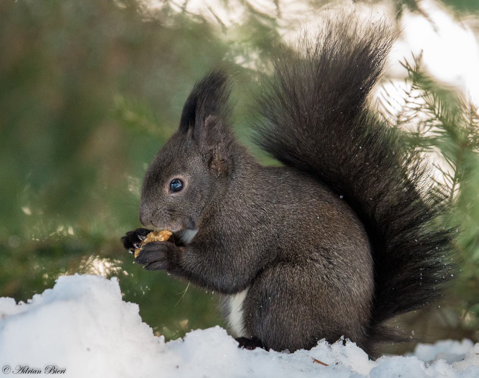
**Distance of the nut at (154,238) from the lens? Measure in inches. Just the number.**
13.4

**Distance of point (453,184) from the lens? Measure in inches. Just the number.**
12.9

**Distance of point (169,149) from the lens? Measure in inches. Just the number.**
13.4

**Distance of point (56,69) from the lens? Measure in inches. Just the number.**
16.2

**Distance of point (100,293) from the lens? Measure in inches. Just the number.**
9.8

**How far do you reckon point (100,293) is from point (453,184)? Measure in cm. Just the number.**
19.0

